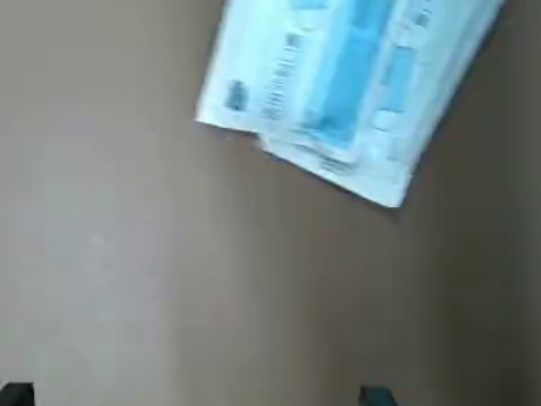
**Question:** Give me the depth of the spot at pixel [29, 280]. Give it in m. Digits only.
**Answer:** 0.502

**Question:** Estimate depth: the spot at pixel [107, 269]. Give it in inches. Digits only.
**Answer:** 20.1

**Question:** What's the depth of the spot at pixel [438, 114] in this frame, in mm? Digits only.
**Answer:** 527

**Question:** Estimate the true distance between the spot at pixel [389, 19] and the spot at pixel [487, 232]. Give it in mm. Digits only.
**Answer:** 232

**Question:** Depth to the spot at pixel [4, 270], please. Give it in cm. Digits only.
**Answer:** 49.7

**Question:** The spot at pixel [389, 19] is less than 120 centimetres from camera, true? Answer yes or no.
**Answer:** Yes.

